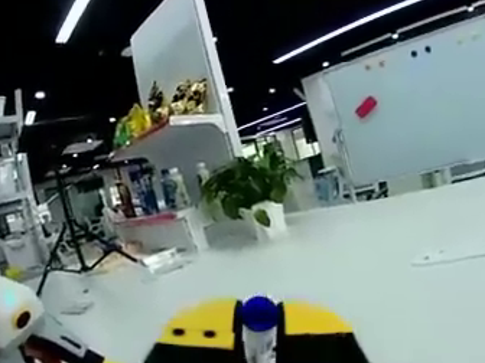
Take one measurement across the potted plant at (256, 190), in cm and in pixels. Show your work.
True size ≈ 27.8 cm
Endpoints: (237, 217), (283, 155)
Size in the image = √((283 - 237)² + (217 - 155)²) = 77 px
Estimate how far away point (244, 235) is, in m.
1.180
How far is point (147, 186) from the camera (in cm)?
140.1
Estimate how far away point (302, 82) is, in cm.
560.0
